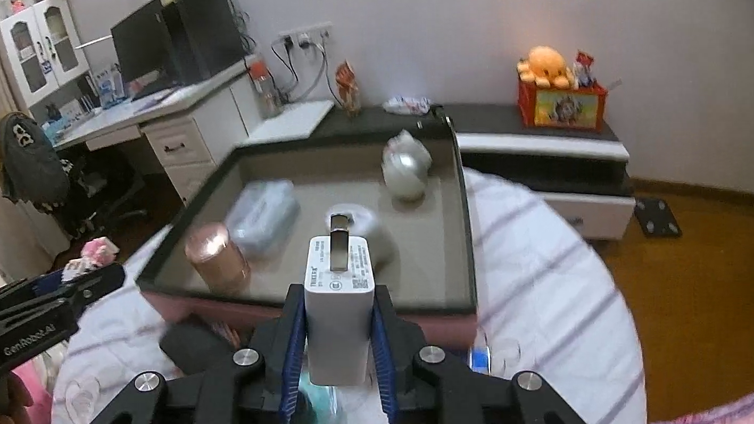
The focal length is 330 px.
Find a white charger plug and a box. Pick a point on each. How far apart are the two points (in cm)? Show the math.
White charger plug: pixel (340, 312), depth ≈ 10.6 cm
Box: pixel (309, 312), depth ≈ 10.7 cm
Offset across the image ≈ 1.0 cm
Depth offset = 10.7 - 10.6 = 0.1 cm
Straight-line distance = √(offset across the image² + depth offset²) = √(1.0² + 0.1²) = 1.0 cm
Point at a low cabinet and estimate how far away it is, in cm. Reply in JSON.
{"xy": [544, 146], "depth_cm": 88.1}
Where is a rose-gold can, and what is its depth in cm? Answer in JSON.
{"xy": [216, 258], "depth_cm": 26.4}
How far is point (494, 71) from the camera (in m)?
1.097
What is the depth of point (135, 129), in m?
1.130
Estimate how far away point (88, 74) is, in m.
1.712
